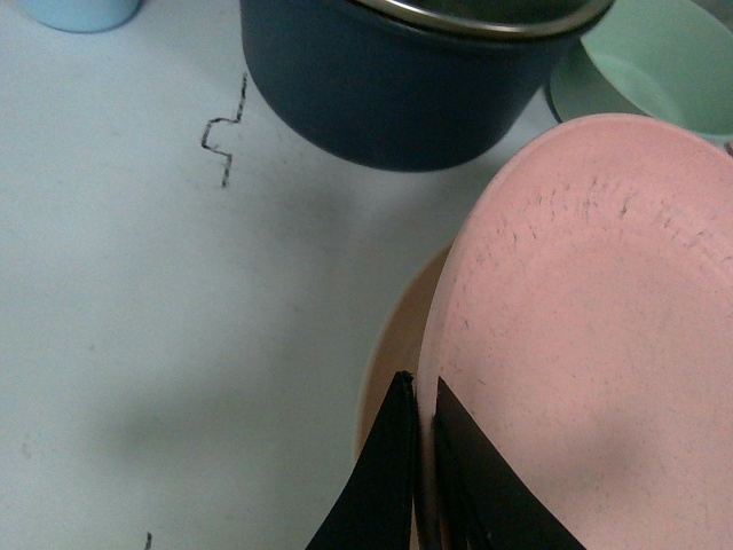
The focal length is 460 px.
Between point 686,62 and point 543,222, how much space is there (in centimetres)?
23.0

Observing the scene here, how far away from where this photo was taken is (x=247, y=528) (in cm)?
15.1

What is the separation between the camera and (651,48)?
0.292 meters

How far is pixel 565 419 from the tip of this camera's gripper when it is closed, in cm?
6.2

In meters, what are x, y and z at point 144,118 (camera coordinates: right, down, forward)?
(-0.104, -0.077, 0.214)

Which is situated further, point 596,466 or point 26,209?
point 26,209

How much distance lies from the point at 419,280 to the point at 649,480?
0.098m

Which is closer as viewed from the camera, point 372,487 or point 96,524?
point 372,487

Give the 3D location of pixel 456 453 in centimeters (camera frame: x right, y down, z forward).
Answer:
(1.5, 2.8, 7.5)

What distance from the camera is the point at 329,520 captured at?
0.205ft

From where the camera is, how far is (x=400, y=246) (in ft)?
0.696

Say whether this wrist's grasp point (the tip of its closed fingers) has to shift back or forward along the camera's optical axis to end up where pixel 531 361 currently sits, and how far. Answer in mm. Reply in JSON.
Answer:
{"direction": "forward", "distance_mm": 34}

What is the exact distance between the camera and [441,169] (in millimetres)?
235

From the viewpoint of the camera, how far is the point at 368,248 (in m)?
0.208

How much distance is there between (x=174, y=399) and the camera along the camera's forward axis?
164mm

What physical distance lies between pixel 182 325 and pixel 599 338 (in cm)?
15.0

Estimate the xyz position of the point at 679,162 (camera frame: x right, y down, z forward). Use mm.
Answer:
(115, -44, 166)

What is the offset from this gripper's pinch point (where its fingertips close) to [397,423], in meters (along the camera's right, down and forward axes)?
(-0.003, 0.004, -0.020)

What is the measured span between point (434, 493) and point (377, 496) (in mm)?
19

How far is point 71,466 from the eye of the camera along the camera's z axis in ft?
0.488

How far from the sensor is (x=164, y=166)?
0.672 feet

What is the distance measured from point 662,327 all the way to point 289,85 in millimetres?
179

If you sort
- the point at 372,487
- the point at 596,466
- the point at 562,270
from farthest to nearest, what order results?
the point at 562,270 → the point at 596,466 → the point at 372,487

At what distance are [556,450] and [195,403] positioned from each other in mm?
121

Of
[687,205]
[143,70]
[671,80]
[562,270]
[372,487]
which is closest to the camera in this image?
[372,487]

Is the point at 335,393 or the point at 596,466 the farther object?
the point at 335,393

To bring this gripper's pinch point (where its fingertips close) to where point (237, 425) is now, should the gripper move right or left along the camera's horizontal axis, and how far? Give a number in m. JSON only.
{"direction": "left", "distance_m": 0.055}
